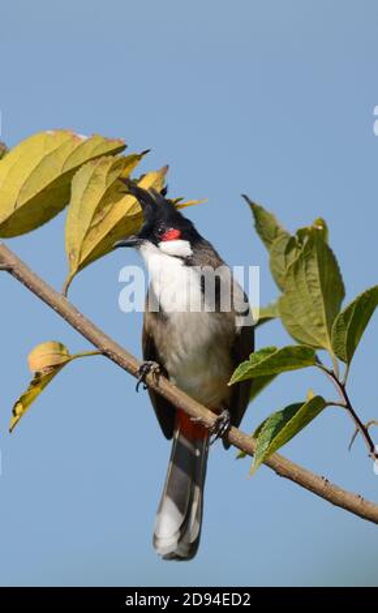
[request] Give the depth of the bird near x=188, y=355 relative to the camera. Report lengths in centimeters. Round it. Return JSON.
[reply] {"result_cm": 71}
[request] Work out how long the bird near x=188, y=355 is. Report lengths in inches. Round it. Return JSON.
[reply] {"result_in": 7}
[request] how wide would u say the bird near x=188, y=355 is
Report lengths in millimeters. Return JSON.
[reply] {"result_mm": 54}
